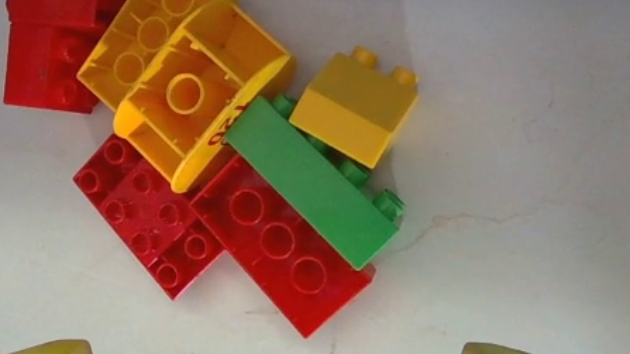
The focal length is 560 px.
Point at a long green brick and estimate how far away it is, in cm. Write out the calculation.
Location: (354, 220)
Endpoints: (250, 107), (386, 243)
Apparent size = sqrt((386 - 250)^2 + (243 - 107)^2) = 192 px
True size: about 6.2 cm
Distance from the camera = focal length * true size / apparent size = 560 * 6.2 / 192 = 18.1 cm
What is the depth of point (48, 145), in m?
0.245
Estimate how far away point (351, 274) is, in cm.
18.6
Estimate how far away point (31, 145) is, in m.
0.247
